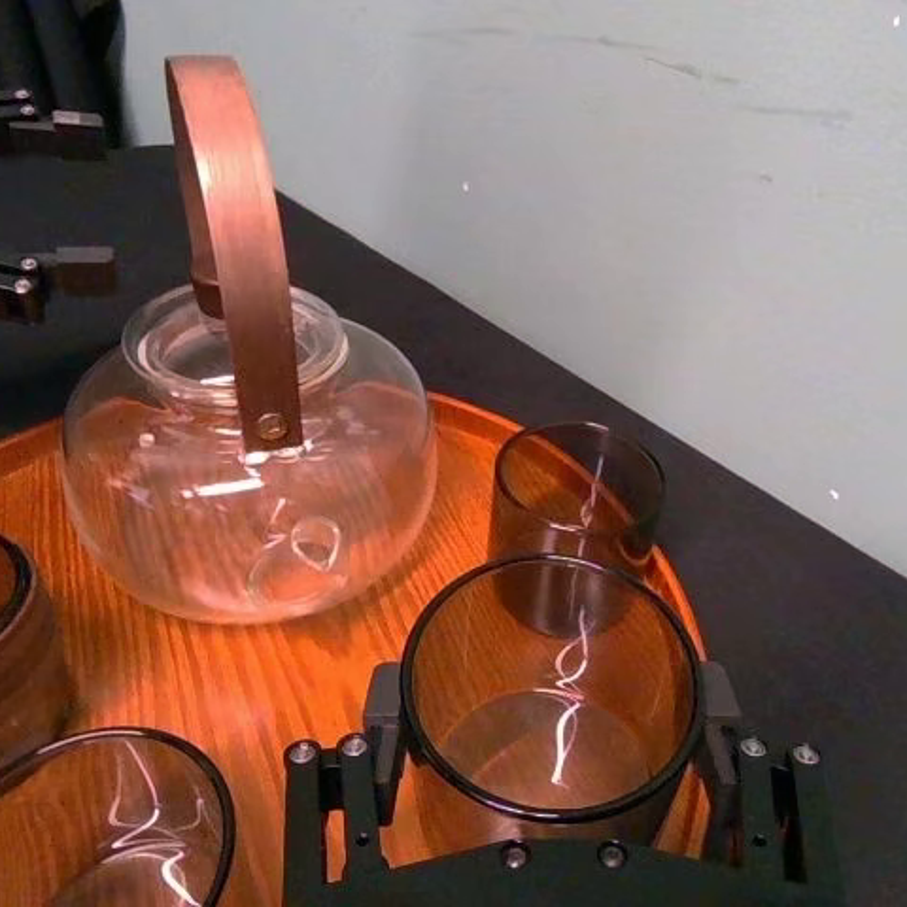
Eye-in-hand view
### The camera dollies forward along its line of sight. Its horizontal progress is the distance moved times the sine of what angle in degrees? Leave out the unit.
53

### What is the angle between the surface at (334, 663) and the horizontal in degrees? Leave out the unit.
0

